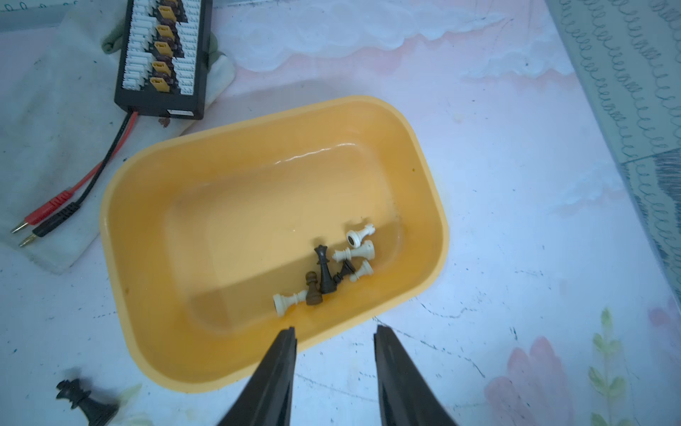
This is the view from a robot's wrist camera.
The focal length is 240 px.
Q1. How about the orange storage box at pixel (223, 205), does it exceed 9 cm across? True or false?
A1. true

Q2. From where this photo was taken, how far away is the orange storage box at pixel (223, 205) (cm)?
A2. Its depth is about 23.0 cm.

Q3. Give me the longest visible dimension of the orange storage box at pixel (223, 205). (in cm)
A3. Around 24.2 cm, longest side.

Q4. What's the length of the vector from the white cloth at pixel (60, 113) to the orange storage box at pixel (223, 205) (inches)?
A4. My estimate is 6.0 in.

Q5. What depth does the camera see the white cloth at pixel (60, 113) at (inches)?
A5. About 8.1 in.

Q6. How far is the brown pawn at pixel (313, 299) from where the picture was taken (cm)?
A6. Close to 21.8 cm.

